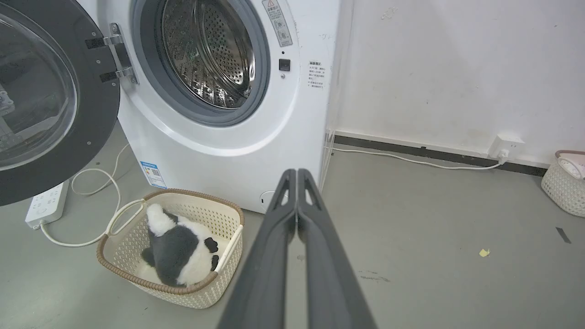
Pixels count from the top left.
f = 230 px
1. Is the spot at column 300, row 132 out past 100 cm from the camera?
Nope
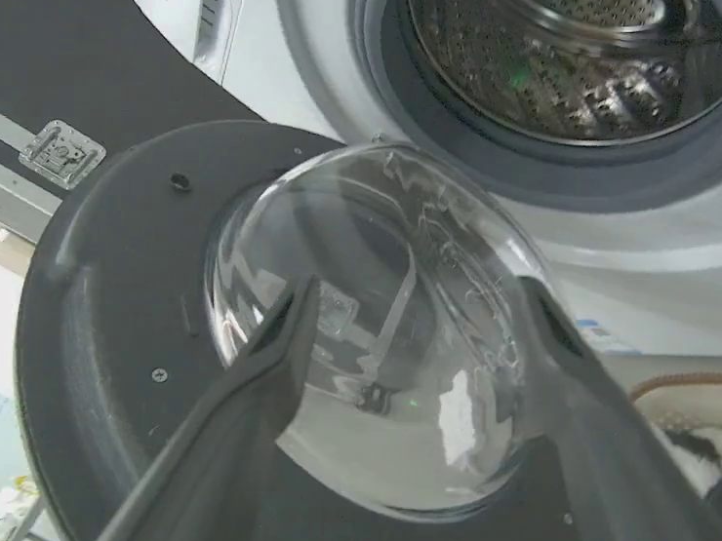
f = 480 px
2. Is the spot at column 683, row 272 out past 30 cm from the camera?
Yep
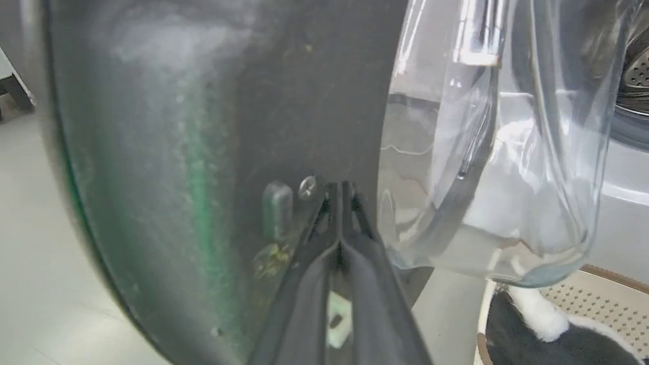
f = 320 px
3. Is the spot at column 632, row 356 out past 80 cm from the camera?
Nope
